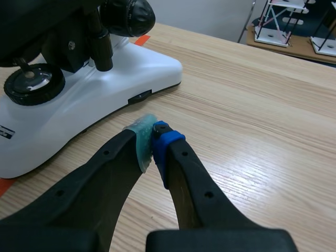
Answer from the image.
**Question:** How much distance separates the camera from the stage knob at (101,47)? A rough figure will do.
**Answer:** Approximately 228 millimeters

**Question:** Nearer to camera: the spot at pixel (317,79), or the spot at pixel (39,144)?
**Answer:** The spot at pixel (39,144)

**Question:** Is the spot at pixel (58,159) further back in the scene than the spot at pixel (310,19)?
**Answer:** No

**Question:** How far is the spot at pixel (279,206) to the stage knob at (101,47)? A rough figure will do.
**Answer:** Approximately 282 millimeters

